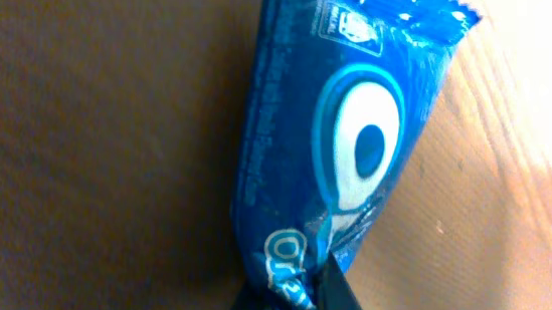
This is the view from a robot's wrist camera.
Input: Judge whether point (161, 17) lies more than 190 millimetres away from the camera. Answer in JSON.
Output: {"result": false}
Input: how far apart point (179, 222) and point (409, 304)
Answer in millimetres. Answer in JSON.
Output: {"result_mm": 125}
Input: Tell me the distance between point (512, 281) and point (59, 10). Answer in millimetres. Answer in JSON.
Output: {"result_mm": 304}
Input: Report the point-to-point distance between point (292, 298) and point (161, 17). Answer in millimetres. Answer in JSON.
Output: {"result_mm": 69}
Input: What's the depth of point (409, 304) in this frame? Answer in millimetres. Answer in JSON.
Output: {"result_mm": 153}
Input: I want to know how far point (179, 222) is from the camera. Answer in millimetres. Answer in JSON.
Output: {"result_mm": 84}
